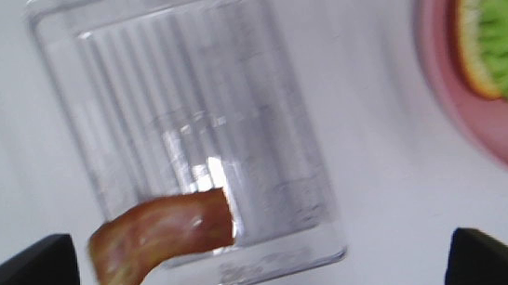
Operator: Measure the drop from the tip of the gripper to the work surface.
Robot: about 19.8 centimetres
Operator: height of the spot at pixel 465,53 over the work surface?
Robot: about 2.8 centimetres
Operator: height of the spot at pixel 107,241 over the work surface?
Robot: about 6.3 centimetres
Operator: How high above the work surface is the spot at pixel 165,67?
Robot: about 0.0 centimetres
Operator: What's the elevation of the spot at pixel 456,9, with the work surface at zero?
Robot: about 2.5 centimetres
